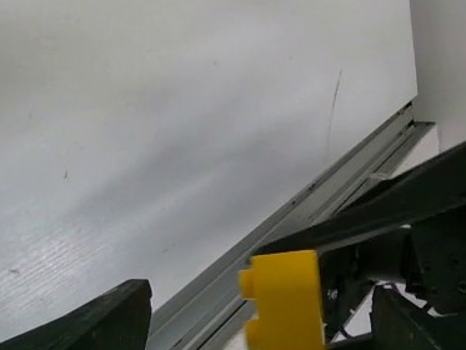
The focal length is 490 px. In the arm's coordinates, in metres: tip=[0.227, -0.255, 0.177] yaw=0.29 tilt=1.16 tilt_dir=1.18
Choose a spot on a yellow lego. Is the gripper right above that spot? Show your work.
Yellow lego: pixel (281, 281)
Spot straight below the gripper: (257, 294)
Gap right in the picture ≈ 0.001 m
Gap up in the picture ≈ 0.005 m
Picture right, in the arm's axes = (cos(yaw), sin(yaw)) = (cos(0.29), sin(0.29)) = (0.958, 0.286)
Picture up, in the arm's axes = (-sin(yaw), cos(yaw)) = (-0.286, 0.958)
Move = gap right · picture right + gap up · picture up = 0.001 · (0.958, 0.286) + 0.005 · (-0.286, 0.958) = (0.000, 0.005) m
New position = tip + move = (0.227, -0.255) + (0.000, 0.005) = (0.227, -0.250) m
Distance to move = √(0.000² + 0.005²) = 0.005 m
Lined up (within 0.02 m)? 0.005 < 0.02, so yes
